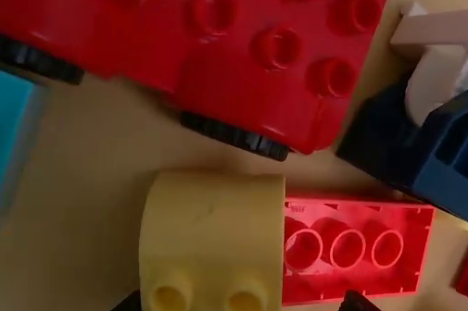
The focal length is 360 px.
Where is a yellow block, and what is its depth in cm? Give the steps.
Location: (211, 246)
Endpoints: (140, 278), (281, 284)
Size in the image = √((281 - 140)² + (284 - 278)²) = 141 px
Physical size ≈ 3.1 cm
Depth = focal length × physical size / size in the image = 360 × 3.1 / 141 = 7.9 cm
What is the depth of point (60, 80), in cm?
6.8
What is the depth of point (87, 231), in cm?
9.2
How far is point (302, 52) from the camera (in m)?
0.082
